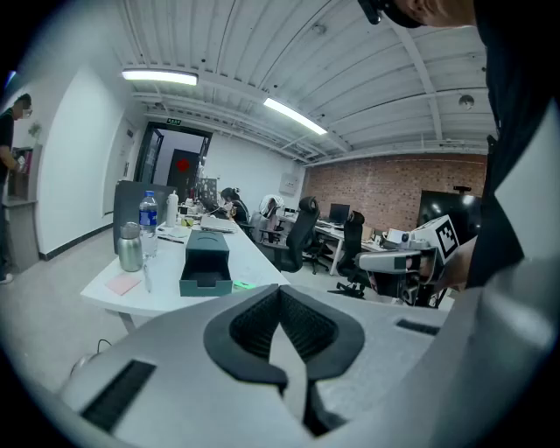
Measured from the camera, the farther of the open box at (206, 262) and point (293, 241) is point (293, 241).
Point (306, 223) is more remote from the camera than the bandages at (243, 284) by 3.1 ft.
The camera's distance to point (171, 175) comes out to 9.4 ft.
Along the camera's viewing axis, point (171, 168) is 9.3 ft out.
